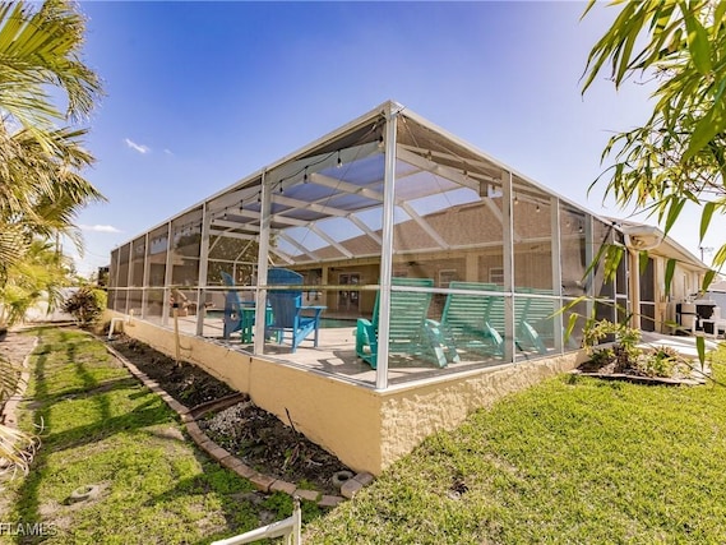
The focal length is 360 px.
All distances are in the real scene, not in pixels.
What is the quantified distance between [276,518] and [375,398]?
122 cm

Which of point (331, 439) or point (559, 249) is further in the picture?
point (559, 249)

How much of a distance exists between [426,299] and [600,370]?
440 centimetres

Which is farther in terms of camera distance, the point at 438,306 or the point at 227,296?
the point at 227,296

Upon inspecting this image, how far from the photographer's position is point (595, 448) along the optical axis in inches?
141

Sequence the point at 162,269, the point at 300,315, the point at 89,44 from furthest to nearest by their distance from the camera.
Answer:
the point at 162,269
the point at 300,315
the point at 89,44

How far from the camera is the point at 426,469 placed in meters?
3.37

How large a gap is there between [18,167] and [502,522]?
18.7ft

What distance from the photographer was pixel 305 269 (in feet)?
30.2

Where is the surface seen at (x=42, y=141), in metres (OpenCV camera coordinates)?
(-2.82, -1.16, 3.33)

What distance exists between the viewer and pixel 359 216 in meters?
6.76

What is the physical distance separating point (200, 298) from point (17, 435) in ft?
18.4

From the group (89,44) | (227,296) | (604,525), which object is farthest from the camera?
(227,296)

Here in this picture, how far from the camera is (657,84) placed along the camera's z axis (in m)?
1.70

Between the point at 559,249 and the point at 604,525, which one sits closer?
the point at 604,525

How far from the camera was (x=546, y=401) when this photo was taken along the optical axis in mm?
4681

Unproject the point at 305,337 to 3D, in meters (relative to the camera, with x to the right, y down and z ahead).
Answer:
(-0.93, 1.07, 6.02)

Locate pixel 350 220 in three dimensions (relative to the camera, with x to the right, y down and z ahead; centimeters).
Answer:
(-25, -105, 730)

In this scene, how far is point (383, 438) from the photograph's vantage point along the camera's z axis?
10.8 ft

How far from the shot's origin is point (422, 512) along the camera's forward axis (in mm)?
2854

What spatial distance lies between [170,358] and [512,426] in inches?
289

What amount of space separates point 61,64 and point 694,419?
7.70 m

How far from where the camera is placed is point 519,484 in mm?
3122
